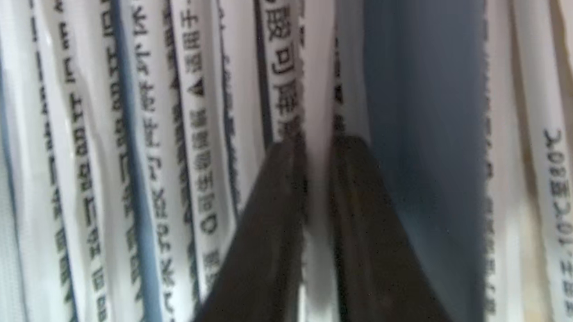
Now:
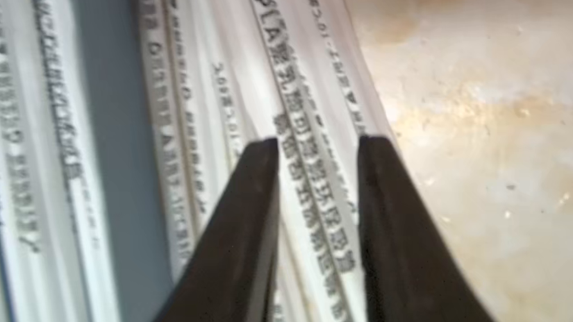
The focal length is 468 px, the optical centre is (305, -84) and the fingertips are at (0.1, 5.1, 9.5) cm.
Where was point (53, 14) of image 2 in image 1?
[301, 30]
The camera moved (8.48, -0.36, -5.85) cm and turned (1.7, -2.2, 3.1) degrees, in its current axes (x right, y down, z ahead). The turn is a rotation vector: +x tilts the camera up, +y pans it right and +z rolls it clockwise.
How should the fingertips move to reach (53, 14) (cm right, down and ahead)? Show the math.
In image 1: (301, 30)
Lens distortion: small
With the camera's turn undone = (301, 30) rotated by (-1.7, 2.2, -3.1) degrees = (326, 44)
Parallax in x = 326 − 53 = 273 px
Pixels from centre = 326 − 305 = 21 px
Depth = (focal length × move right − pixels from centre × move ahead) / parallax = (468 × 8.48 − 21 × (-5.85)) / 273 = (3968.64 − (-122.85)) / 273 = 4091.49 / 273 = 15.0 cm
Right of the camera ≈ -8.1 cm
Down from the camera ≈ 2.9 cm
From the fingertips = (right, down, depth) − fingertips = (-8.1, 2.9, 15.0) − (0.1, 5.1, 9.5) = (-8.2, -2.2, 5.5) cm
Would closing now pinch that exact spot? no
